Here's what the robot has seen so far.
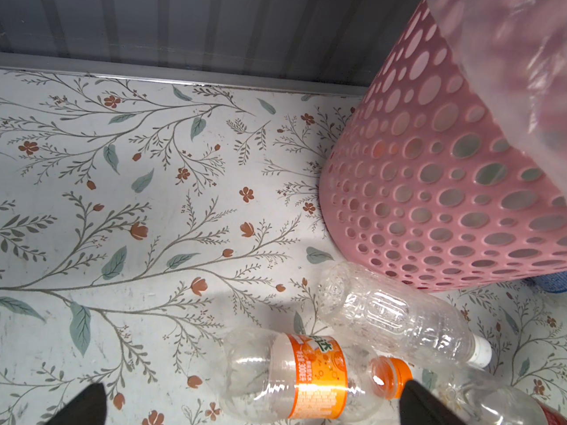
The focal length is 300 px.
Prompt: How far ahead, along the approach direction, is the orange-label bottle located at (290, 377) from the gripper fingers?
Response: 8.2cm

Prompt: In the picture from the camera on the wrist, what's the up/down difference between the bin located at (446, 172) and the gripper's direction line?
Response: up by 3.5cm

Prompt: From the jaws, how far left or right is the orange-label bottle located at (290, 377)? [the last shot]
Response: right by 2.9cm

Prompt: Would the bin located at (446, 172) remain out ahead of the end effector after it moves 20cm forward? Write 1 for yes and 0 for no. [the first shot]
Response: 0

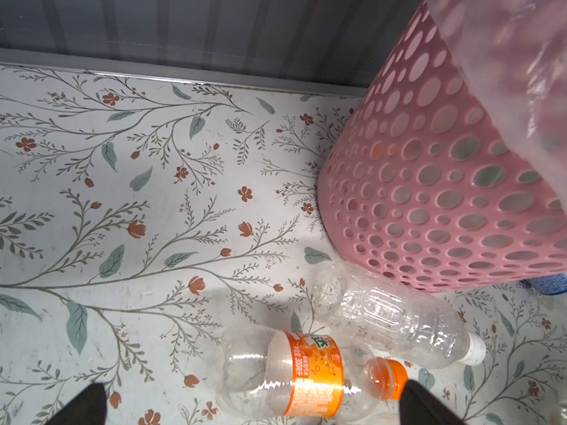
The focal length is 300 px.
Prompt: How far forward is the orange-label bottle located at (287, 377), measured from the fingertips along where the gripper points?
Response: 8.2cm

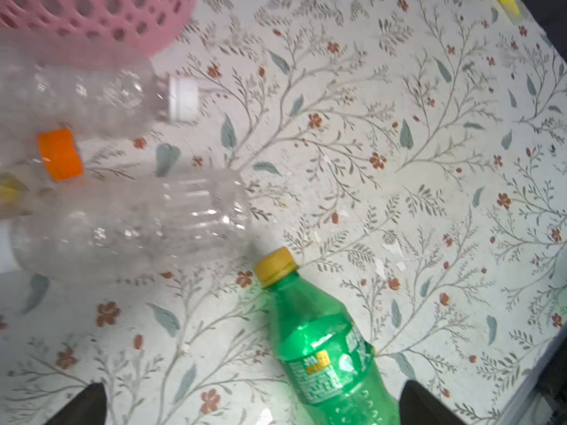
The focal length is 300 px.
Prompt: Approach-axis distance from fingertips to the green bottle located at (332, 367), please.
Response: 6.8cm

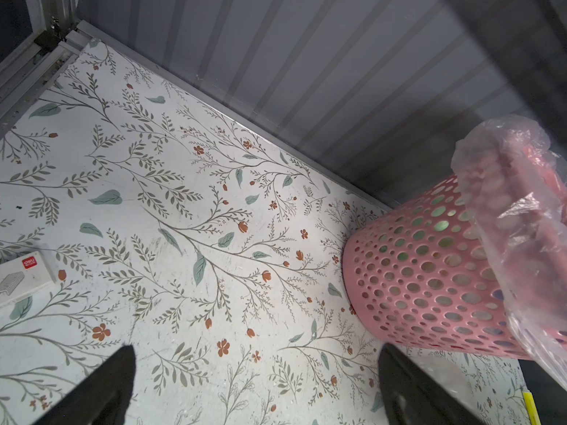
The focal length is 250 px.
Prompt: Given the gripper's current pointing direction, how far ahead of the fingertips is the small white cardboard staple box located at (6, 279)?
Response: 10.3cm

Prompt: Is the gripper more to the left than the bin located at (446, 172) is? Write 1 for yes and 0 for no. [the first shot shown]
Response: 1

